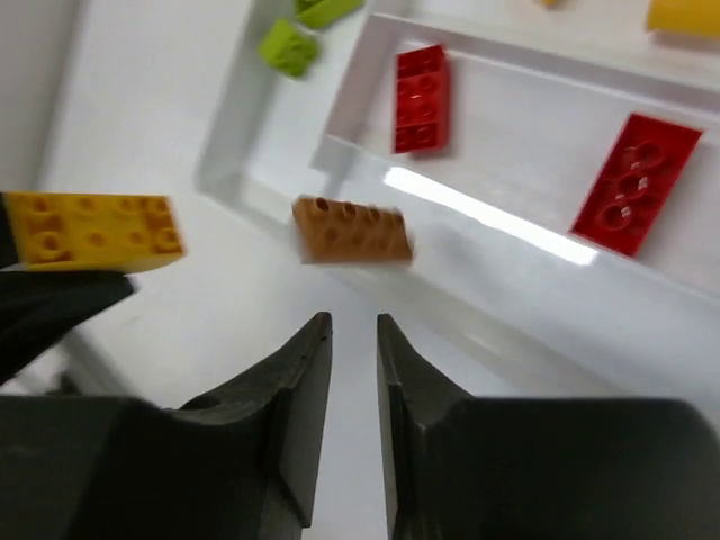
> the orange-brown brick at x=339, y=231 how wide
29 mm
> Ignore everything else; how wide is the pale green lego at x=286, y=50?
36 mm
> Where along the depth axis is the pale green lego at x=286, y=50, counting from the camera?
321 mm
